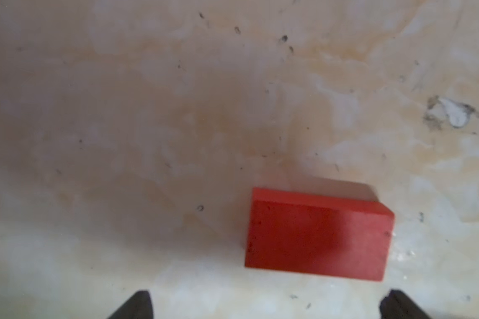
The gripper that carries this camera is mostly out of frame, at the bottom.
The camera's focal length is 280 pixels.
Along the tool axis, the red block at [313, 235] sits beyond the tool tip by 2.7 cm.
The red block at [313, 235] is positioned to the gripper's right.
